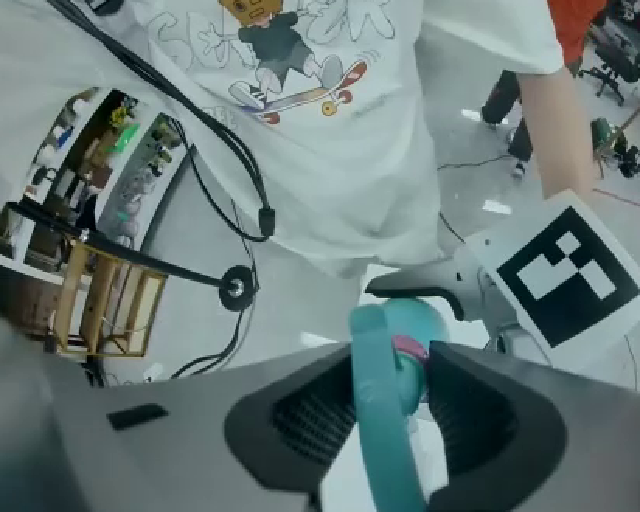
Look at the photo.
Pixel x=474, y=204 — depth? Roughly is fine. Answer: Approx. 1.3 metres.
Pixel x=215, y=84 — depth? Roughly is fine. Answer: Approx. 0.2 metres.
Pixel x=437, y=89 — depth? Roughly is fine. Answer: Approx. 1.6 metres.
